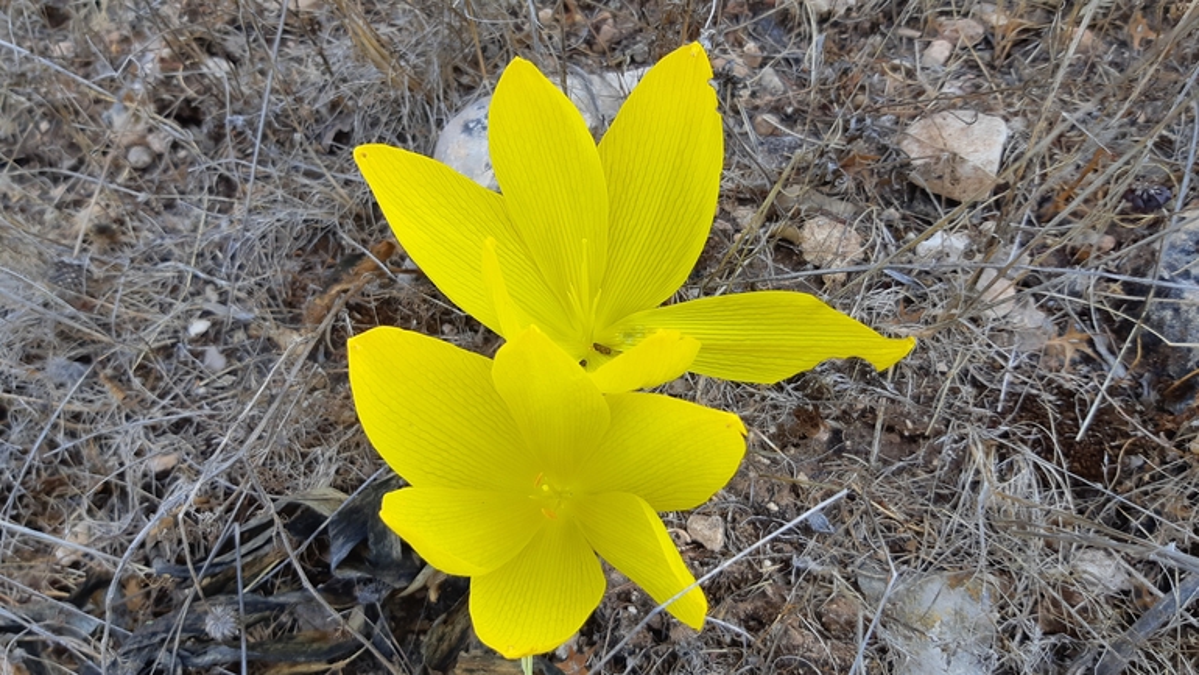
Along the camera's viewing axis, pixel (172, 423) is 11 in out.
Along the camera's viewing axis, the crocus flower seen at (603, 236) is 8 in out.
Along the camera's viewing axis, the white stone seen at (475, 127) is 11 in out.
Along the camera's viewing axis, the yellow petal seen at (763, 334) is 8 in out.
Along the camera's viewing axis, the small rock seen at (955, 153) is 11 in out.
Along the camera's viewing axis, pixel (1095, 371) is 10 in out.
